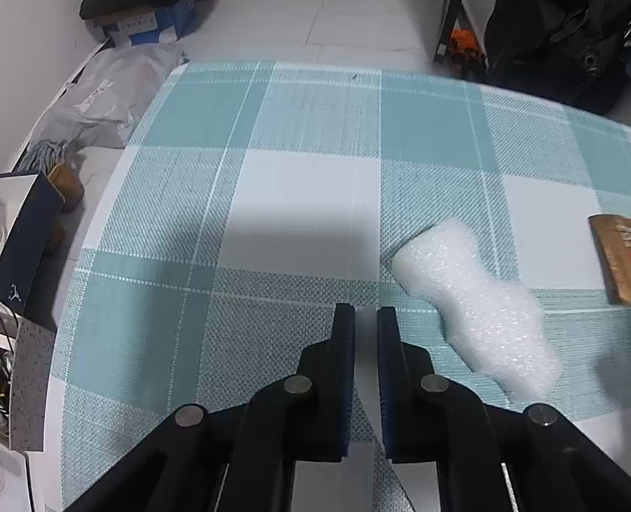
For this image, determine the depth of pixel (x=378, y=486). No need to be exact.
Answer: About 0.12 m.
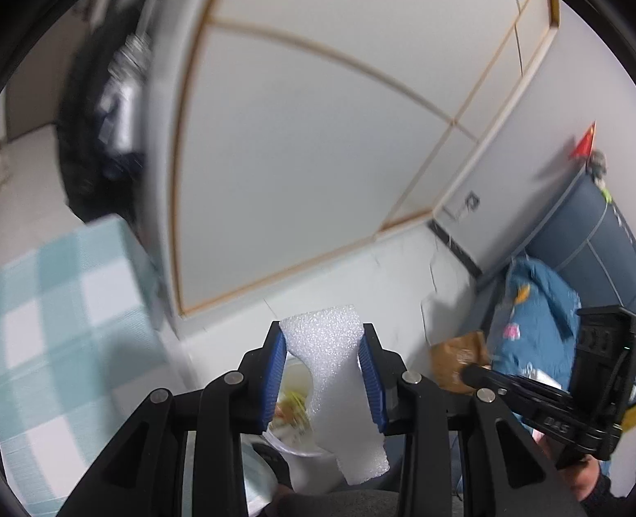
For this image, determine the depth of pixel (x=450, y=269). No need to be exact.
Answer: About 1.36 m.
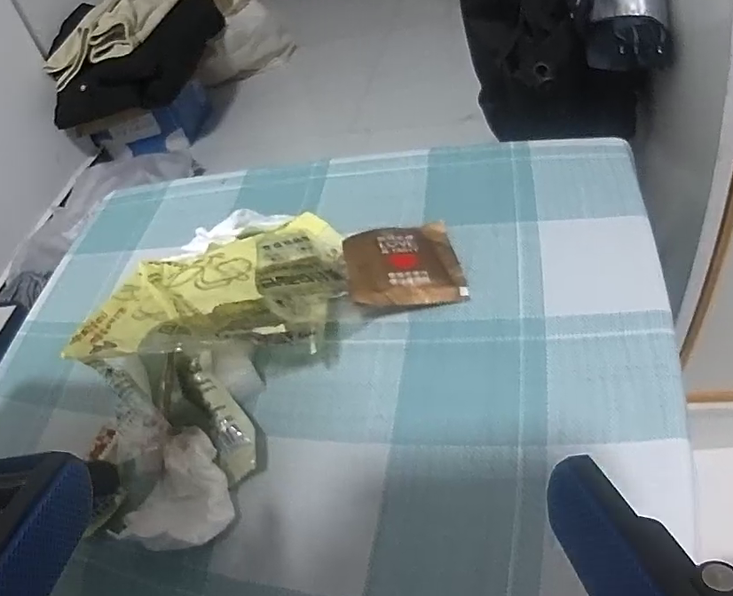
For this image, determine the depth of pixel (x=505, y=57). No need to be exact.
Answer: About 0.45 m.
